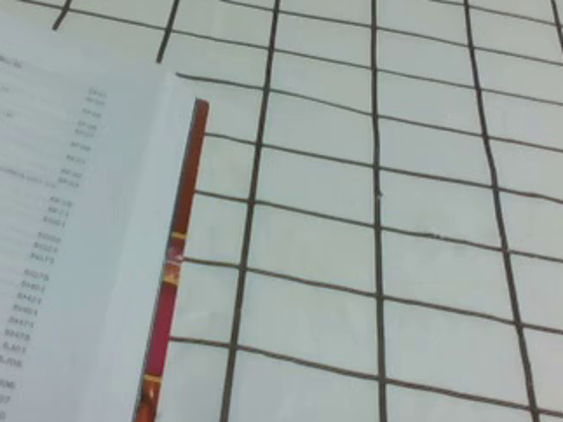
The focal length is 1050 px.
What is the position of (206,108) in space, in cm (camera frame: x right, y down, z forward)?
(-3.0, -4.2, 43.1)

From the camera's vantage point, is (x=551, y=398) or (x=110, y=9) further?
(x=110, y=9)

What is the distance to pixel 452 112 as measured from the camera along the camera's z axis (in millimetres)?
472

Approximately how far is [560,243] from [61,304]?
19.6 cm

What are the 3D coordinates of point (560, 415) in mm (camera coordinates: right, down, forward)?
(87, 65, 342)

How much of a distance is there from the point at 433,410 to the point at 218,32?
8.74 inches

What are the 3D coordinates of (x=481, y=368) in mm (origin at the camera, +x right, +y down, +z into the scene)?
(65, 52, 351)

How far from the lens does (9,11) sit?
0.464 metres

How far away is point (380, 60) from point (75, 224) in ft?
0.643

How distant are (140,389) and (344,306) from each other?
0.083 metres

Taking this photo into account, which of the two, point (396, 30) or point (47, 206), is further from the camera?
point (396, 30)

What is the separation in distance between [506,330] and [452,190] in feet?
0.248

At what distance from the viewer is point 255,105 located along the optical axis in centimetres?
44.3

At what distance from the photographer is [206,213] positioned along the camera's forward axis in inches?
15.00

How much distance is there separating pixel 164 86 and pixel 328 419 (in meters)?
0.172

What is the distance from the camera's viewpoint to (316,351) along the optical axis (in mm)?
340

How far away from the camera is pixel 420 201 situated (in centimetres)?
41.6

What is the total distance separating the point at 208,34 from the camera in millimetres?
480

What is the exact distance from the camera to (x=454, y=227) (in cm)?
40.7

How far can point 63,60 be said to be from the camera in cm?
42.7

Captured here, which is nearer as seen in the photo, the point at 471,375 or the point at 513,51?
the point at 471,375
